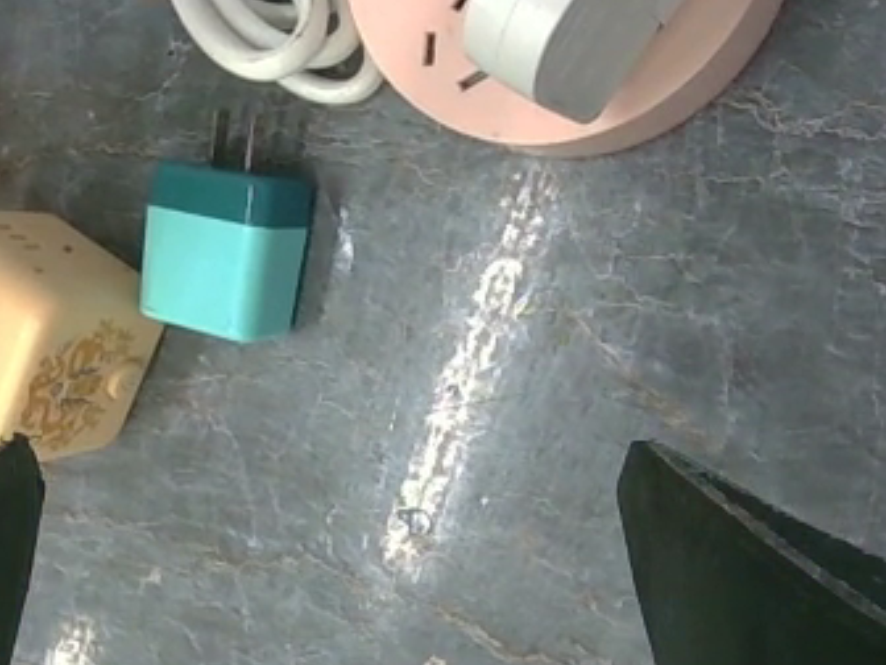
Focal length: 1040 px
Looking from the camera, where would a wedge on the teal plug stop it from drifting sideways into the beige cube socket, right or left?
left
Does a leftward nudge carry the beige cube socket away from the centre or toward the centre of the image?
away from the centre
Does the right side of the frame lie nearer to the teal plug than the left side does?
no
